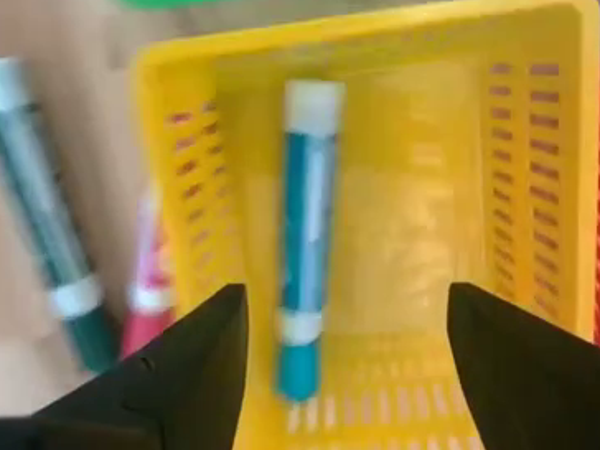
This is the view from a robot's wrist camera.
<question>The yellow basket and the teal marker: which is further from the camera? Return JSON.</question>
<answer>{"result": "teal marker"}</answer>
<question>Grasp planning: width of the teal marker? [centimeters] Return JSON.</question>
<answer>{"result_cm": 1.5}</answer>
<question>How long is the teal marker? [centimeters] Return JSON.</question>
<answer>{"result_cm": 11.7}</answer>
